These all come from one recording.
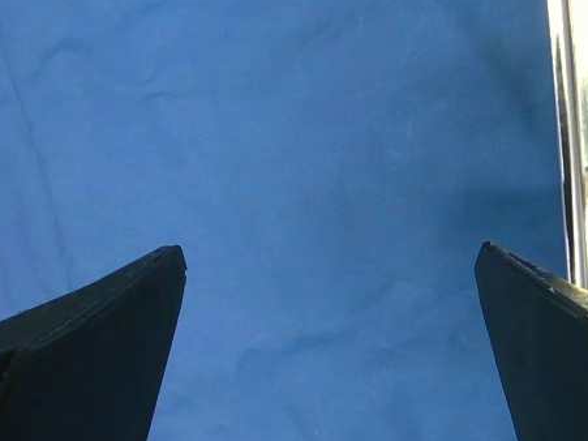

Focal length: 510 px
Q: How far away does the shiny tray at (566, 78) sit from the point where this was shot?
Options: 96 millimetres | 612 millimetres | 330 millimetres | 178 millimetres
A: 178 millimetres
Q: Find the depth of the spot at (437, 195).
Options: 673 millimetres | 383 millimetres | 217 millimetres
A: 217 millimetres
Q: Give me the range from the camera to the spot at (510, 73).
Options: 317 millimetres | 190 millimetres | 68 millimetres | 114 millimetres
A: 190 millimetres
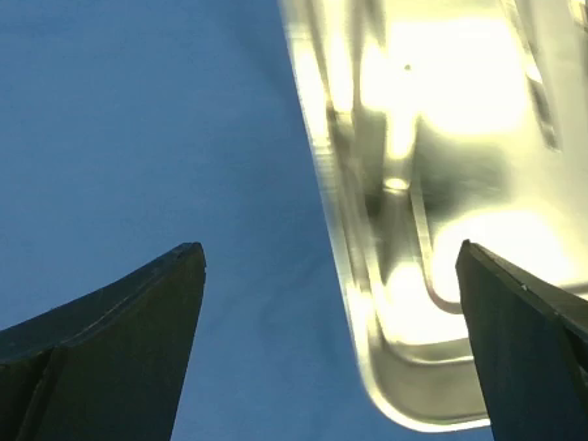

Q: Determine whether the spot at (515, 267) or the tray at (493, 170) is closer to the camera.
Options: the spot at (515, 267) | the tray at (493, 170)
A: the spot at (515, 267)
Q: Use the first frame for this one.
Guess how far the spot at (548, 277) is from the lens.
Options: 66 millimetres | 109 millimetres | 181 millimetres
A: 109 millimetres
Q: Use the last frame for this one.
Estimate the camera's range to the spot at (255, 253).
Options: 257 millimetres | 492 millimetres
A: 257 millimetres
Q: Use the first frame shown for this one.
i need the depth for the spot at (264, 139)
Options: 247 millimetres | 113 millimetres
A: 247 millimetres
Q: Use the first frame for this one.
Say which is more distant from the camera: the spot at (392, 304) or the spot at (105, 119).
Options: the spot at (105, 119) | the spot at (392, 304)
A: the spot at (105, 119)
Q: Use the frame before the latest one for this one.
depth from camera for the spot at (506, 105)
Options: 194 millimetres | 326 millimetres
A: 194 millimetres
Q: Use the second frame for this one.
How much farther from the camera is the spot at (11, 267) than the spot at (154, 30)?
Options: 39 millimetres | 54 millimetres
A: 39 millimetres
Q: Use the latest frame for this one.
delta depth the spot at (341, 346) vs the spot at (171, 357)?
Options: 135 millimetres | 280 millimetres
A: 135 millimetres
